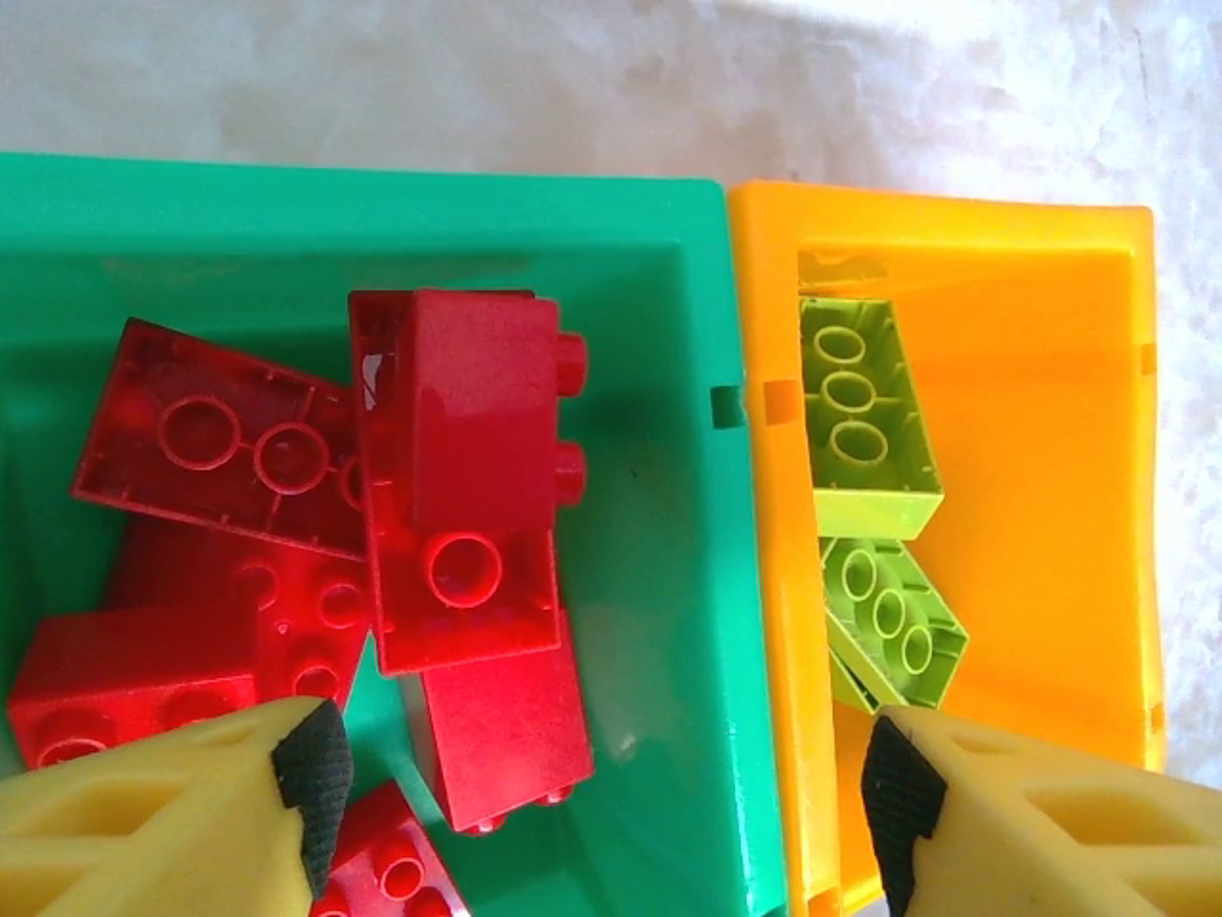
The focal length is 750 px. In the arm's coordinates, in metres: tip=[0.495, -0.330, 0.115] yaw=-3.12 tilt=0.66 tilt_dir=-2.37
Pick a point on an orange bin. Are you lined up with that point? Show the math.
Orange bin: at (1068, 478)
Spot straight below the gripper: (490, 661)
Error right in the picture: about 0.149 m
Error up in the picture: about 0.030 m
Picture right, in the arm's axes = (cos(yaw), sin(yaw)) = (cos(-3.12), sin(-3.12)) = (-1.000, -0.022)
Picture up, in the arm's axes = (-sin(yaw), cos(yaw)) = (0.022, -1.000)
Move = error right * picture right + error up * picture up = 0.149 * (-1.000, -0.022) + 0.030 * (0.022, -1.000) = (-0.148, -0.033) m
Target = tip + move = (0.495, -0.330) + (-0.148, -0.033) = (0.347, -0.363) m
Distance to move = sqrt((-0.148)^2 + (-0.033)^2) = 0.152 m
Lined up (within 0.02 m)? 0.152 >= 0.02, so no
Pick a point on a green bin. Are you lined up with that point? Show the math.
Green bin: at (667, 574)
Spot straight below the gripper: (490, 661)
Error right in the picture: about 0.027 m
Error up in the picture: about 0.014 m
Picture right, in the arm's axes = (cos(yaw), sin(yaw)) = (cos(-3.12), sin(-3.12)) = (-1.000, -0.022)
Picture up, in the arm's axes = (-sin(yaw), cos(yaw)) = (0.022, -1.000)
Move = error right * picture right + error up * picture up = 0.027 * (-1.000, -0.022) + 0.014 * (0.022, -1.000) = (-0.027, -0.015) m
Target = tip + move = (0.495, -0.330) + (-0.027, -0.015) = (0.468, -0.345) m
Distance to move = sqrt((-0.027)^2 + (-0.015)^2) = 0.031 m
Lined up (within 0.02 m)? 0.031 >= 0.02, so no
